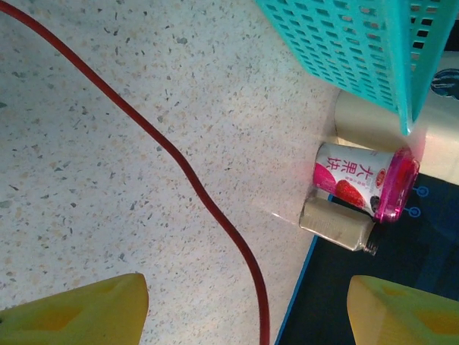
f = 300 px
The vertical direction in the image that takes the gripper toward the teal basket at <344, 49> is up.
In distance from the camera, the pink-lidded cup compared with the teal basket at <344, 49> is farther.
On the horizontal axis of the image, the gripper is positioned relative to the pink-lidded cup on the left.
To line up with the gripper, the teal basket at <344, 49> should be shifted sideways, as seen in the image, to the left.
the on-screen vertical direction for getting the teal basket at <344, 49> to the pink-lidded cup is down
